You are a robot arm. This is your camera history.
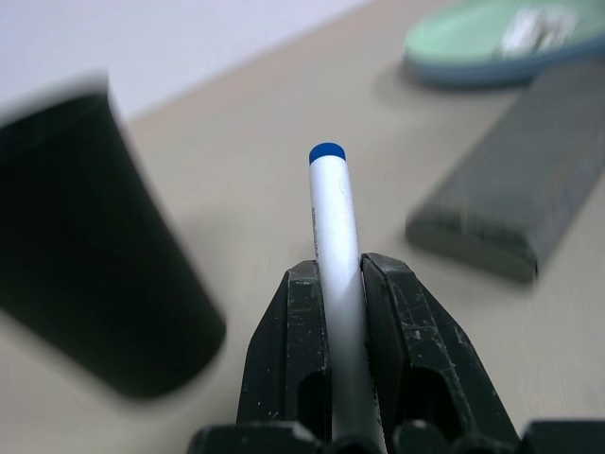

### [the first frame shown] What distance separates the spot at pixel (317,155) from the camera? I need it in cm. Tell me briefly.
That's 12.7 centimetres.

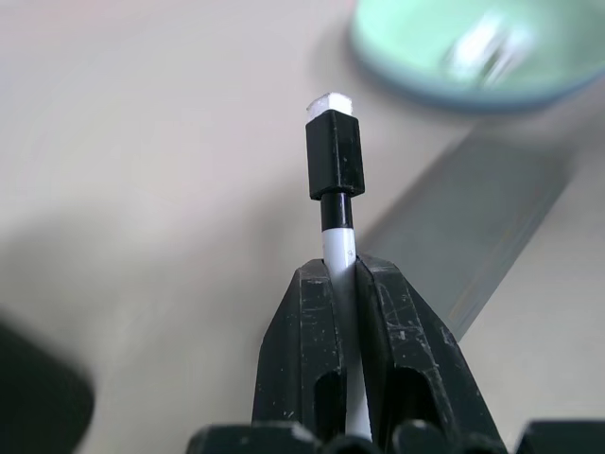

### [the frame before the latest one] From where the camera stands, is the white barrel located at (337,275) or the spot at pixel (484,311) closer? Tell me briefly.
The white barrel located at (337,275) is closest.

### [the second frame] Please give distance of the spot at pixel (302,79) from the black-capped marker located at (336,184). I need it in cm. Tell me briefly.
About 22.6 centimetres.

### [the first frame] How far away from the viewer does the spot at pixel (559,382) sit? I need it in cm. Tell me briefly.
It's roughly 12.5 centimetres from the lens.

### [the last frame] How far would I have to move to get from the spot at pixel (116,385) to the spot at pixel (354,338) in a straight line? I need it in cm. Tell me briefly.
roughly 15.0 centimetres

